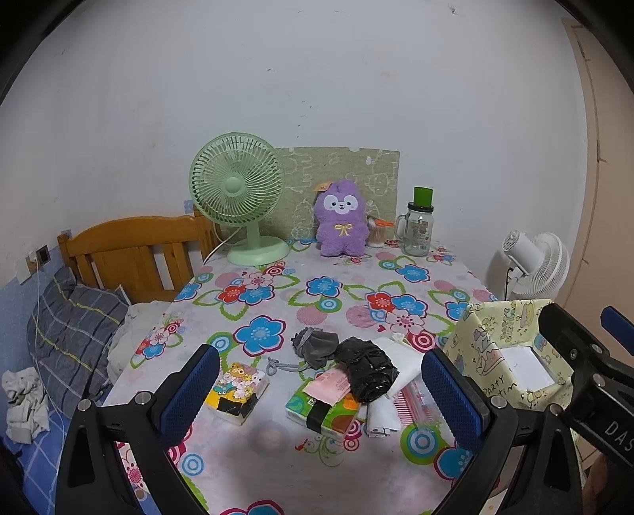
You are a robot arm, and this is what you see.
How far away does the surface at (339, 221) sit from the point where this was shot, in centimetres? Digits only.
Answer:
61.5
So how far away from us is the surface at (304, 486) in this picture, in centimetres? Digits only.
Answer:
17.1
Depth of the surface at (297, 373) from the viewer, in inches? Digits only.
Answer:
12.1
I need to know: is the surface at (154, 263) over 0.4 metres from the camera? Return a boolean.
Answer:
true
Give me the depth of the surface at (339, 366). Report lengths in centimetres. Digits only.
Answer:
29.7
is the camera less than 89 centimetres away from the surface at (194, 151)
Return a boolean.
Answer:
true
